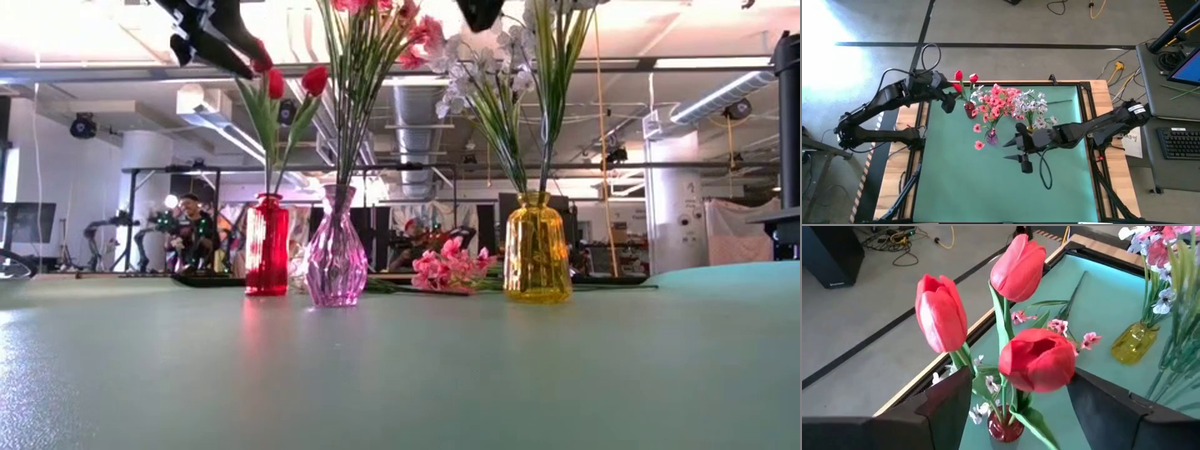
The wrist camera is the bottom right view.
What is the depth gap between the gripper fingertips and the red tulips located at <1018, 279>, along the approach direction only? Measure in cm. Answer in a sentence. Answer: The forward offset of the red tulips located at <1018, 279> from the gripper's fingertips along the gripper's pointing direction is 5.1 cm.
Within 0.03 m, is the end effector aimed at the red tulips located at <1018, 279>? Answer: Nope
